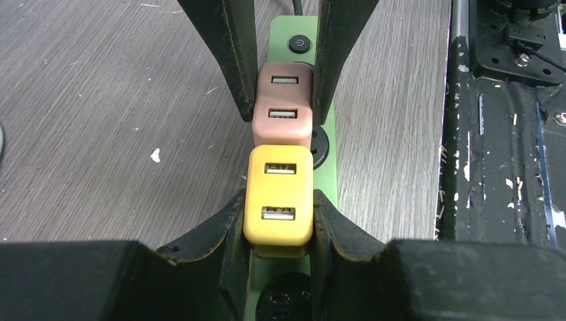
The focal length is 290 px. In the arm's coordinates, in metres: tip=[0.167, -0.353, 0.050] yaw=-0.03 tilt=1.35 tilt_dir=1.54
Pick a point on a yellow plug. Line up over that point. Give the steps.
Yellow plug: at (277, 212)
Spot straight below the gripper: (278, 197)
Offset right in the image ≈ 0.000 m
Offset up in the image ≈ -0.020 m
Image right, in the arm's axes = (cos(yaw), sin(yaw)) = (cos(-0.03), sin(-0.03)) = (1.000, -0.030)
Image up, in the arm's axes = (-sin(yaw), cos(yaw)) = (0.030, 1.000)
Move = offset right × image right + offset up × image up = 0.000 × (1.000, -0.030) + (-0.020) × (0.030, 1.000) = (-0.001, -0.020) m
Goal = tip + move = (0.167, -0.353) + (-0.001, -0.020) = (0.166, -0.373) m
Distance to move = √((-0.001)² + (-0.020)²) = 0.02002 m
Lined up before the move (within 0.02 m)? 0.02002 ≥ 0.02, so no
